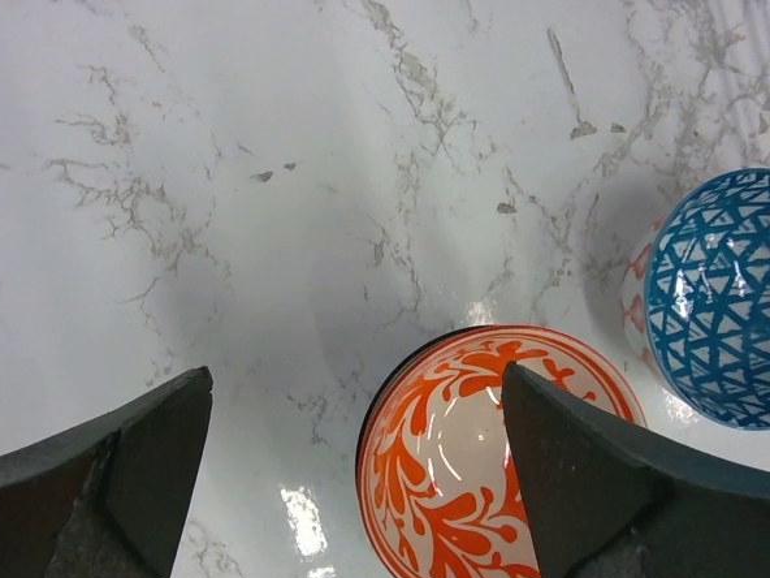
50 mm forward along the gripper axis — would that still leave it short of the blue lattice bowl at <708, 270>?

yes

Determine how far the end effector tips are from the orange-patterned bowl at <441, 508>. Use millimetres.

roughly 109 mm

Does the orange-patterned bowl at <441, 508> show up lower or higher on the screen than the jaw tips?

lower

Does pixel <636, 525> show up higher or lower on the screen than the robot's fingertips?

lower

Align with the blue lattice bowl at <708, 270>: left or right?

right

